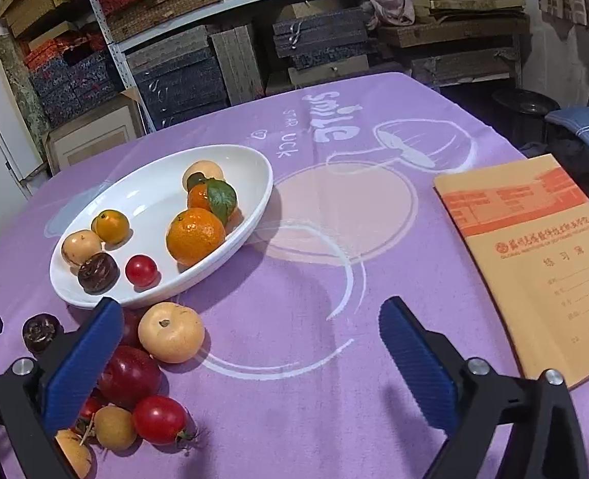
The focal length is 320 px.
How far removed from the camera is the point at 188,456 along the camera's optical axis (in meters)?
0.140

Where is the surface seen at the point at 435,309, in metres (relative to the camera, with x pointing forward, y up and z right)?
(0.183, -0.045, 0.091)

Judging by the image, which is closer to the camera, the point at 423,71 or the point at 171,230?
the point at 171,230

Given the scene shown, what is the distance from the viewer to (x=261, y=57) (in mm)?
1230

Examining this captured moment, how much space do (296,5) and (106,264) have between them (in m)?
1.278

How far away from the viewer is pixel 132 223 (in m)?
0.336

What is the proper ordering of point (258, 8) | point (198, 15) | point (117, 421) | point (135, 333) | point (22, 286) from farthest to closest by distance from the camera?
point (258, 8) > point (198, 15) > point (22, 286) > point (135, 333) > point (117, 421)

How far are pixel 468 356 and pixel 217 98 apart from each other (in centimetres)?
138.9

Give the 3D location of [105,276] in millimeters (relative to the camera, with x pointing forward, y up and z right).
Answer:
(243, -36, -167)

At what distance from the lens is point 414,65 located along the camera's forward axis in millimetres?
1076

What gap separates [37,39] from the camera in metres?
0.988

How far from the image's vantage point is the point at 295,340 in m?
0.191

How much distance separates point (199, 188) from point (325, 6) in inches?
50.92

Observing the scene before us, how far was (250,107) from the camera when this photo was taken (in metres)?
0.608

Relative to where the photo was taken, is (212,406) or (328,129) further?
(328,129)

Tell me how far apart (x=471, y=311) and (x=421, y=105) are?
36.7cm

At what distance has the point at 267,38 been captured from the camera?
3.958ft
